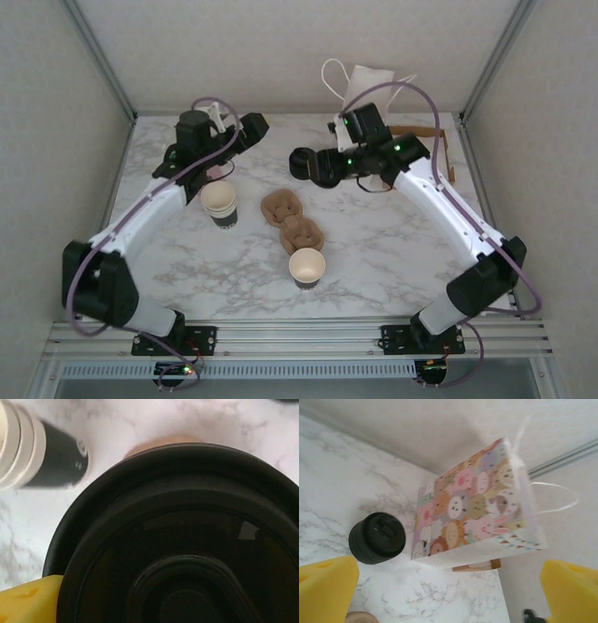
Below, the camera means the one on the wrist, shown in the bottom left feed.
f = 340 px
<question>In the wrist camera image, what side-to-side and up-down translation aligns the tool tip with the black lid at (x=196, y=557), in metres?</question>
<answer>To point right at the black lid at (x=196, y=557), I need to shift 0.00m right and 0.02m up.</answer>
